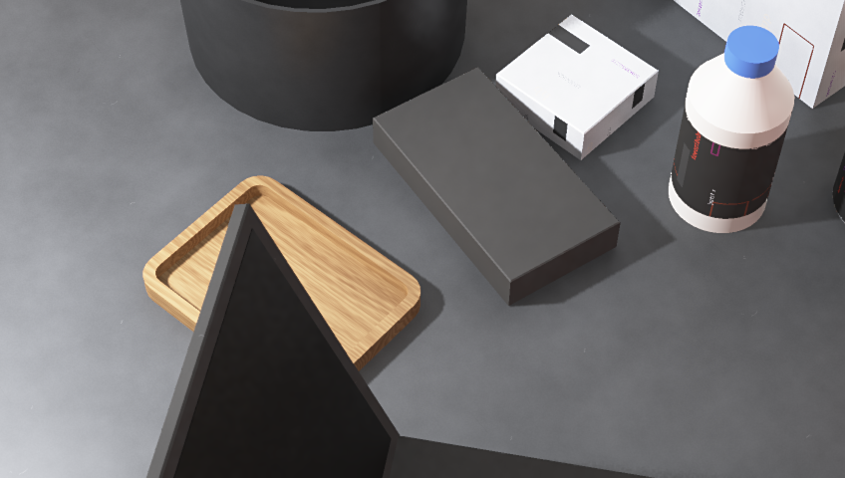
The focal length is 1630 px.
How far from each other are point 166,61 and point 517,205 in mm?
279

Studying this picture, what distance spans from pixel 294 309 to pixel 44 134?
0.340 metres

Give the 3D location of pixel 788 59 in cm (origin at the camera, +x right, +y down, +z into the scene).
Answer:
(24.5, -12.0, 109.4)

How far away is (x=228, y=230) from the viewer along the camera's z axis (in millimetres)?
778

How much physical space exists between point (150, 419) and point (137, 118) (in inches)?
9.28

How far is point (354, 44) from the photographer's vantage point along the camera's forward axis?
1.023 metres

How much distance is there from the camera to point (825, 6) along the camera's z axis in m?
1.037

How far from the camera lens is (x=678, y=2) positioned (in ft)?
3.804

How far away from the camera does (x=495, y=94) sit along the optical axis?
42.27 inches

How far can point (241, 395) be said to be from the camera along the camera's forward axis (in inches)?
30.16

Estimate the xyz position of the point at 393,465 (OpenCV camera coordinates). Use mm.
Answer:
(-17, 128, 925)

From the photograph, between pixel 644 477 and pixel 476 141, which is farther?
pixel 476 141

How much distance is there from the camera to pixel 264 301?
2.603 ft

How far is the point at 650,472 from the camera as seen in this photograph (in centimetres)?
93.6

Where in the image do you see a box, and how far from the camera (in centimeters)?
(495, 184), 102.8 centimeters

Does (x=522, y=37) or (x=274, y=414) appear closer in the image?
(x=274, y=414)

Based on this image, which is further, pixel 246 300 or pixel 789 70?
pixel 789 70

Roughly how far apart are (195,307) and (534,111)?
0.259 m
